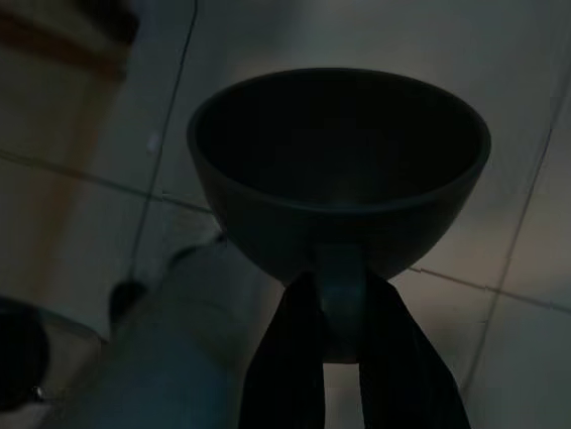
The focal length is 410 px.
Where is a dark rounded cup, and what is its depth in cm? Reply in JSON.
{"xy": [368, 192], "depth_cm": 16.9}
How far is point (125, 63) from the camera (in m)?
0.653
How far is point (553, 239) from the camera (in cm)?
60.8
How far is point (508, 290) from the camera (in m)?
0.616
